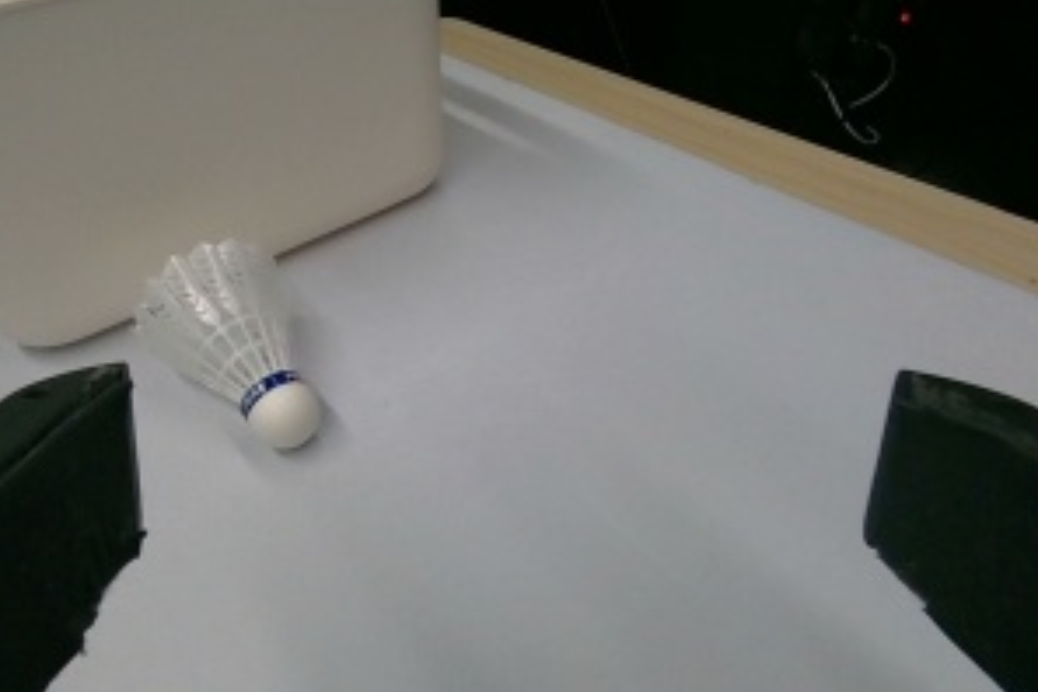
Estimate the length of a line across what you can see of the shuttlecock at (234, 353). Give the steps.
True span: about 4.7 cm
Opposite edges: (208, 386), (282, 293)
Apparent span = sqrt((282 - 208)^2 + (386 - 293)^2) = 119 px
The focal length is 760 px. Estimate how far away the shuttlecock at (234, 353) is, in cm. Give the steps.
Distance = focal length * true span / apparent span = 760 * 4.7 / 119 = 30.0 cm
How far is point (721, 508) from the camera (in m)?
0.25
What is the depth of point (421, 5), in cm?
34.8
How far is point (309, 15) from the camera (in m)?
0.32
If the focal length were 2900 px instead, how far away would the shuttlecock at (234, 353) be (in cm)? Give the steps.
Distance = focal length * true span / apparent span = 2900 * 4.7 / 119 = 114.5 cm
